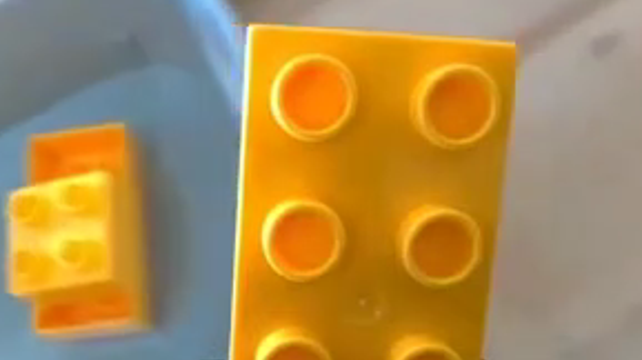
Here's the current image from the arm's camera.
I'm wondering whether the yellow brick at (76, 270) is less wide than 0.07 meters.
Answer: Yep
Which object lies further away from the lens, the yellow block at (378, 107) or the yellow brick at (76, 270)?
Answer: The yellow brick
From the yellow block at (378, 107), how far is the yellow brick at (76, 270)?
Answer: 13.8 centimeters
